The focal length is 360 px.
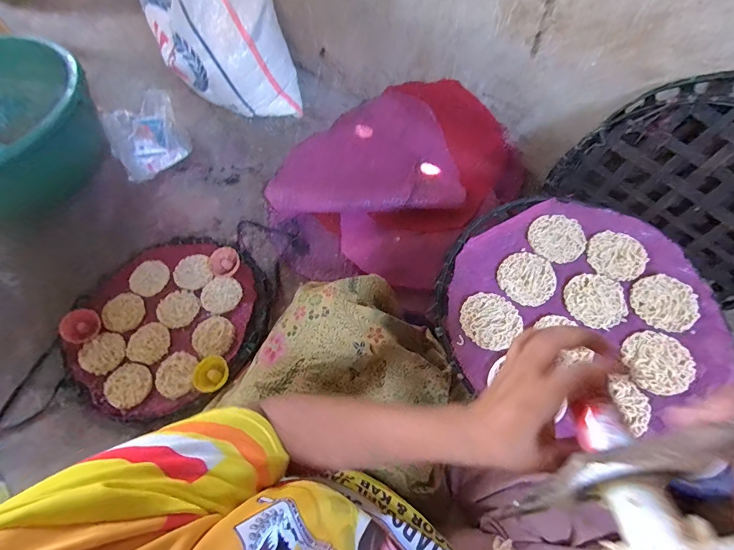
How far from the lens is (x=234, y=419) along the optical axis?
0.328 metres

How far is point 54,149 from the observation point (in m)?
0.739

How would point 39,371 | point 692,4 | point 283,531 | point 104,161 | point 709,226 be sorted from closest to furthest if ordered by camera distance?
point 283,531
point 692,4
point 709,226
point 39,371
point 104,161

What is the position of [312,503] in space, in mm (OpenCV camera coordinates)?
(-42, 177, 284)

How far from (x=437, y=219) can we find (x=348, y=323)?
364 millimetres

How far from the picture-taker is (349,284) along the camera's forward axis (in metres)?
0.540

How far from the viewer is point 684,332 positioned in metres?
0.463

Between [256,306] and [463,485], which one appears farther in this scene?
[256,306]

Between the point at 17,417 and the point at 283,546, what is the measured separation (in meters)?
0.691

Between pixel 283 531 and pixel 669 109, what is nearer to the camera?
pixel 283 531

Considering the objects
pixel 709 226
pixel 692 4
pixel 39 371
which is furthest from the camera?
pixel 39 371

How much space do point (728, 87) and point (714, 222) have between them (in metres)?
0.187

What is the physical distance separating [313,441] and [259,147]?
2.505 ft

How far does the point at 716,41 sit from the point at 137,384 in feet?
3.325

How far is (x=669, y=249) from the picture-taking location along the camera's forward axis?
19.95 inches

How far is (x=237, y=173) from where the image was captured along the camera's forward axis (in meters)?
0.873

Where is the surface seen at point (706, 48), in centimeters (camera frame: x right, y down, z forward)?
(45.0, -30.1, 47.8)

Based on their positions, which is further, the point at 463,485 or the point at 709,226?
the point at 709,226

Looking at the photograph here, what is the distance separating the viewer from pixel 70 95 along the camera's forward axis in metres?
0.727

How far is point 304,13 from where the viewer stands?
0.880 meters

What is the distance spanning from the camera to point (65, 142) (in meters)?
0.756

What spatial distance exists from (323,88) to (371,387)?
84.9cm

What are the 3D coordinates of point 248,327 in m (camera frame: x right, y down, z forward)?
(-0.226, 0.101, 0.697)
